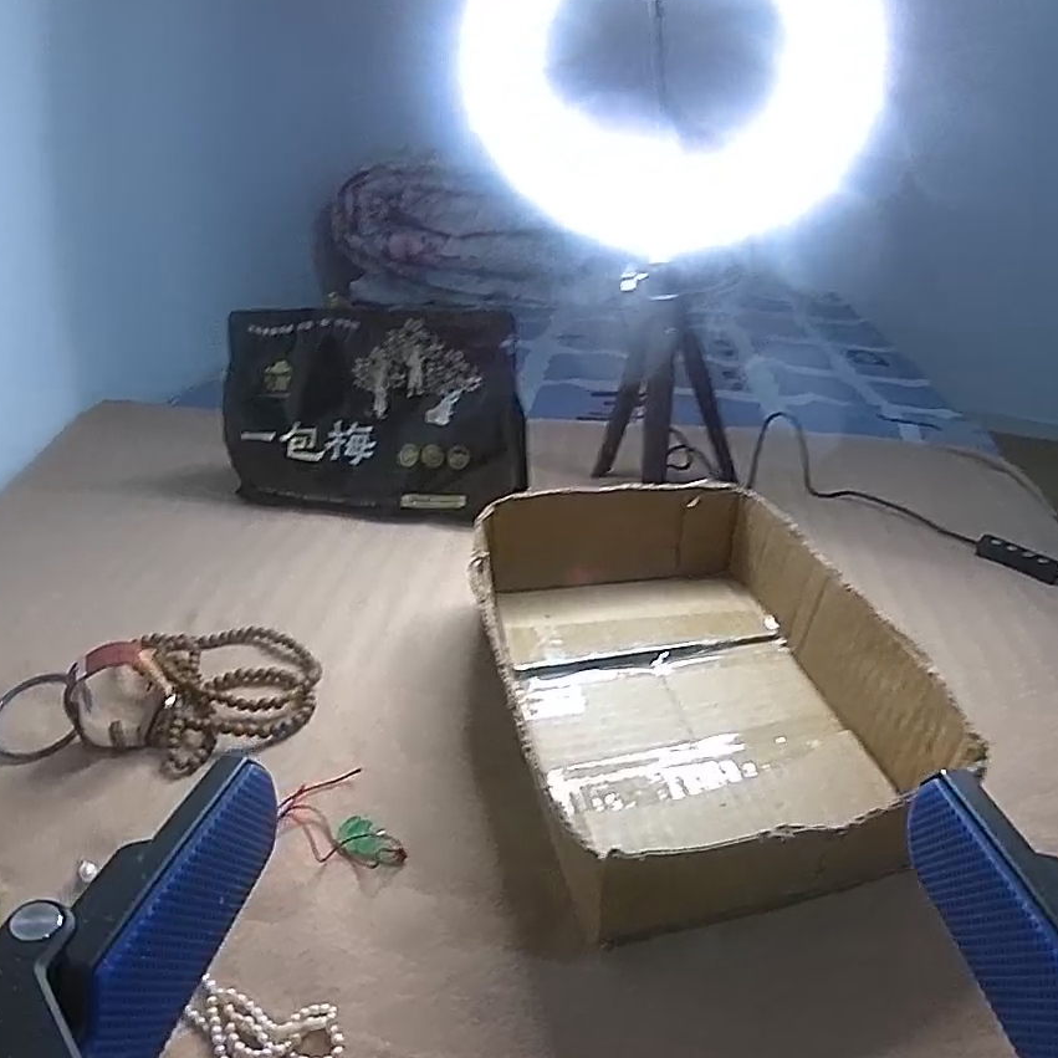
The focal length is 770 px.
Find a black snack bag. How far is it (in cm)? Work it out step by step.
Position in the image: (341, 408)
Endpoints: (372, 511), (378, 308)
Size in pixels = √((378 - 372)² + (511 - 308)²) = 203 px
Real size ≈ 14.9 cm
Depth = focal length × real size / size in pixels = 770 × 14.9 / 203 = 56.5 cm
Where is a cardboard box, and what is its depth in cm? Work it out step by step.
Position in the image: (727, 727)
Endpoints: (521, 741), (890, 625)
Size in pixels = √((890 - 521)² + (741 - 625)²) = 387 px
Real size ≈ 18.4 cm
Depth = focal length × real size / size in pixels = 770 × 18.4 / 387 = 36.6 cm
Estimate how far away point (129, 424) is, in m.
0.690
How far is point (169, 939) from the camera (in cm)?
7.1
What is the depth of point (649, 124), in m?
0.453
